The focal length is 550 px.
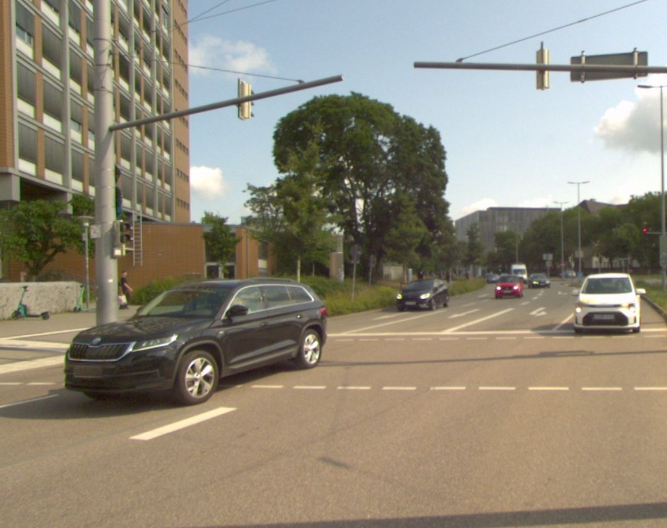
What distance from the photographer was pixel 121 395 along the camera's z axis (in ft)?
23.3

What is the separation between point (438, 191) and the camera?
49.6 meters

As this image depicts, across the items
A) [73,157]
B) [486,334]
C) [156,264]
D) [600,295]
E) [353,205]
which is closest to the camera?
[600,295]

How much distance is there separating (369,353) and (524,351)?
3.52m

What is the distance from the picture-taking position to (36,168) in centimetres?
3902

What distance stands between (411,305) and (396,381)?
50.9ft

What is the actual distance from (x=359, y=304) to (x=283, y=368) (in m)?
15.1

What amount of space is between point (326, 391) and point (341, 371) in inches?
72.1

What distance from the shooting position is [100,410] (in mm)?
8303

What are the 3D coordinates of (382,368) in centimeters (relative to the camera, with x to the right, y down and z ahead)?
(103, 198, 1033)

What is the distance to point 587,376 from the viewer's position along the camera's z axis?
7.70 meters

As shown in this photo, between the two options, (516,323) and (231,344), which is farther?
(516,323)

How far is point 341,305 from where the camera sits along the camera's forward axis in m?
23.4

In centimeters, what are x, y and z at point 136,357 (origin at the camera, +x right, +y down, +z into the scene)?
(-228, 116, 729)

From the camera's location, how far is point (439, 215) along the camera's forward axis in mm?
56865

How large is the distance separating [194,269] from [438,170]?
24864mm

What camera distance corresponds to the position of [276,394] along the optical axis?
28.5ft

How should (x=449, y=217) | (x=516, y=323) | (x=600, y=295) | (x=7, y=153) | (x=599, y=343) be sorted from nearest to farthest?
1. (x=599, y=343)
2. (x=600, y=295)
3. (x=516, y=323)
4. (x=7, y=153)
5. (x=449, y=217)

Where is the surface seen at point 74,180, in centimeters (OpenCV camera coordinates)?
(-1785, -596, 4450)

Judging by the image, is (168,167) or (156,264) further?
(168,167)

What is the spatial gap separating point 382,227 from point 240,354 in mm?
46798

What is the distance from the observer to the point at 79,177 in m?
45.3

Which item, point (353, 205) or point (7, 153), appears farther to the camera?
point (353, 205)
